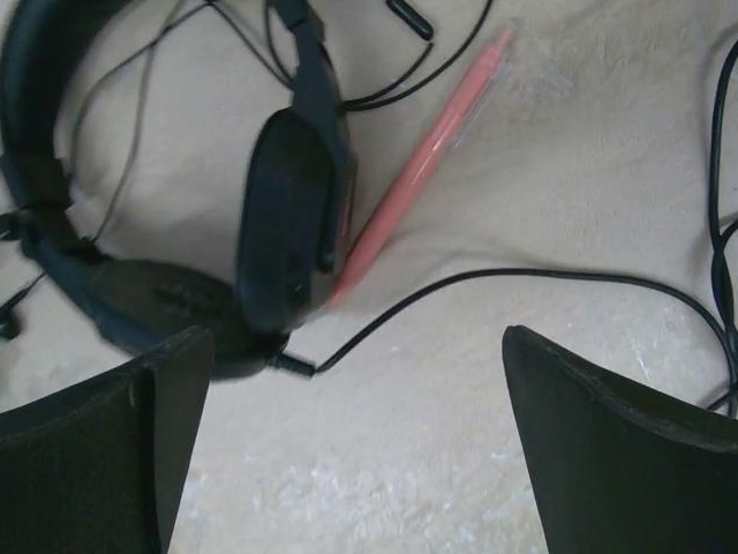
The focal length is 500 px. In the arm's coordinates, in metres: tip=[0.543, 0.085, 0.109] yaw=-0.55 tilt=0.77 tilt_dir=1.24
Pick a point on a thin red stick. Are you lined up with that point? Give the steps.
Thin red stick: at (418, 173)
Where the gripper would land if it went straight down: (399, 288)
Error right in the picture ≈ 0.009 m
Error up in the picture ≈ 0.054 m
Picture right, in the arm's axes = (cos(yaw), sin(yaw)) = (cos(-0.55), sin(-0.55)) = (0.853, -0.523)
Picture up, in the arm's axes = (-sin(yaw), cos(yaw)) = (0.523, 0.853)
Move = error right × picture right + error up × picture up = 0.009 × (0.853, -0.523) + 0.054 × (0.523, 0.853) = (0.036, 0.041) m
New position = tip + move = (0.543, 0.085) + (0.036, 0.041) = (0.579, 0.126) m
Distance to move = √(0.036² + 0.041²) = 0.055 m
Lined up (within 0.02 m)? 0.055 ≥ 0.02, so no
